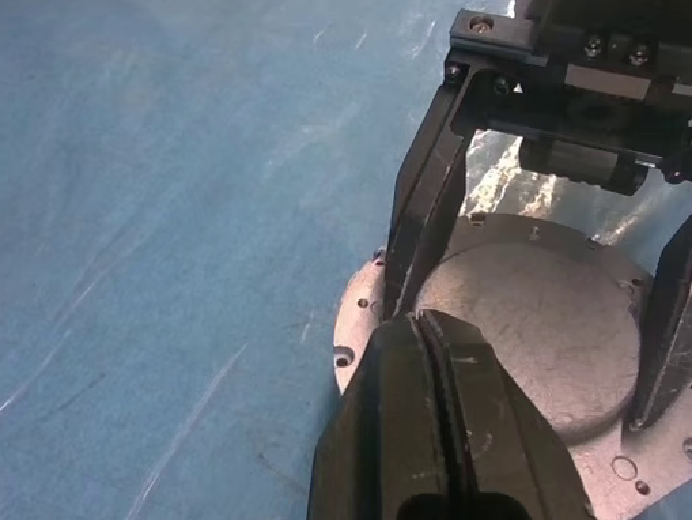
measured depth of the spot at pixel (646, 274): 14.4 cm.
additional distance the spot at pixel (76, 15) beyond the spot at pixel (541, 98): 18.8 cm.
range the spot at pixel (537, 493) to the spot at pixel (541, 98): 12.2 cm.
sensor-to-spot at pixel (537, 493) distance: 5.9 cm.
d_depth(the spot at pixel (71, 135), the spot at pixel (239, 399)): 9.3 cm.
